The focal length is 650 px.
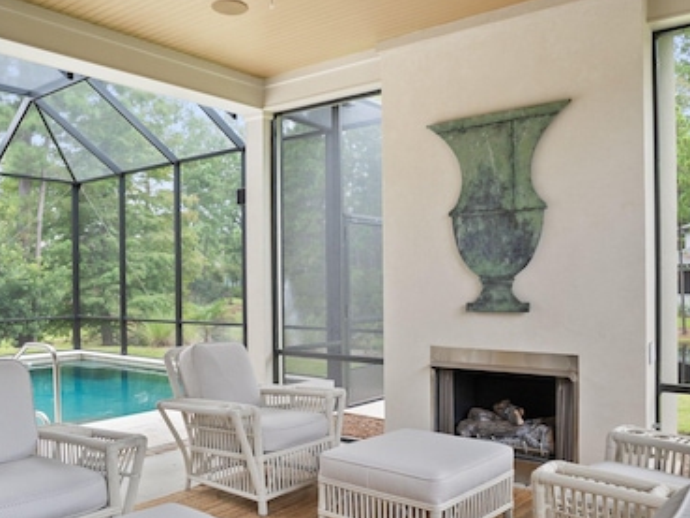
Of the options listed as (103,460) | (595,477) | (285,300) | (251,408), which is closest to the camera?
(595,477)

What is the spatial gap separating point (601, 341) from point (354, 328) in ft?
6.82

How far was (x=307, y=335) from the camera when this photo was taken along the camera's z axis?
5.55m

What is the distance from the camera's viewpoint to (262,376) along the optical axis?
18.7 feet

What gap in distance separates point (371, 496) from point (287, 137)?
3.63 metres

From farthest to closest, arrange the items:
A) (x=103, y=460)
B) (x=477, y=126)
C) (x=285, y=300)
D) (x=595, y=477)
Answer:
(x=285, y=300) > (x=477, y=126) > (x=103, y=460) > (x=595, y=477)

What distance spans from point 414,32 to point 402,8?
1.37 feet

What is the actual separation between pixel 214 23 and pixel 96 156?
4881 millimetres

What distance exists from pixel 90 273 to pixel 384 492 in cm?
783

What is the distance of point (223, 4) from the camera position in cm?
422

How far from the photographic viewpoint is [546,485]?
2.43 metres

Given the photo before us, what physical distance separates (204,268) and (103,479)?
4.58 metres

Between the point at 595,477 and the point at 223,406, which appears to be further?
the point at 223,406

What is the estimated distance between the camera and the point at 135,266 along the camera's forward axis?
878cm

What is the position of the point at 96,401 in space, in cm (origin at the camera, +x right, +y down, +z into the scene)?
(-318, 183, 835)

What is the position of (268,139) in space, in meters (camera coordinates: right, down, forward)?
(-0.67, -1.06, 5.85)

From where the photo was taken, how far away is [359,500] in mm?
3048

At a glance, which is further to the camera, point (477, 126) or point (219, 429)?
point (477, 126)

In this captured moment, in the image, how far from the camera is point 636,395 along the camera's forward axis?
358 centimetres

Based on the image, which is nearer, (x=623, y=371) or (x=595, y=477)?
(x=595, y=477)

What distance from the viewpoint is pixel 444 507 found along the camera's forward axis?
2.75 meters

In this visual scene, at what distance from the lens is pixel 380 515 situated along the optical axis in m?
2.97

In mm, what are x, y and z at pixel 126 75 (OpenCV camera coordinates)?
(-1588, -1329, 4854)
